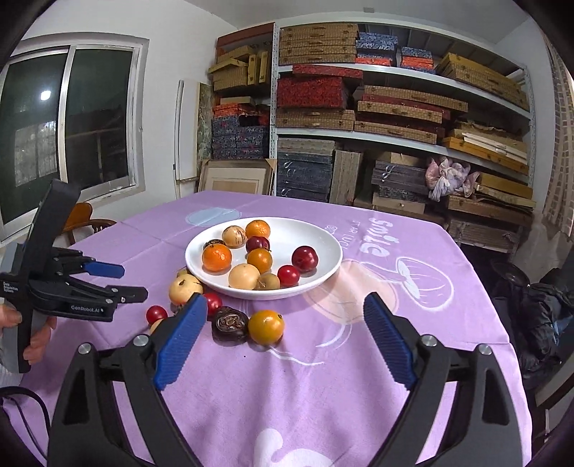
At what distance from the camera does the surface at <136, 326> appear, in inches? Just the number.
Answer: 8.5
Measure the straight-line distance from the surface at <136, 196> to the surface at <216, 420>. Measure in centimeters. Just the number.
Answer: 153.4
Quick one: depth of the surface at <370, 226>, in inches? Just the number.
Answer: 22.0
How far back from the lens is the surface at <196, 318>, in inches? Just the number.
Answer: 4.1
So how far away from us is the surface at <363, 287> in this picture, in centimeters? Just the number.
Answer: 31.6
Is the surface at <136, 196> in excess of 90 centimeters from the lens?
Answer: yes
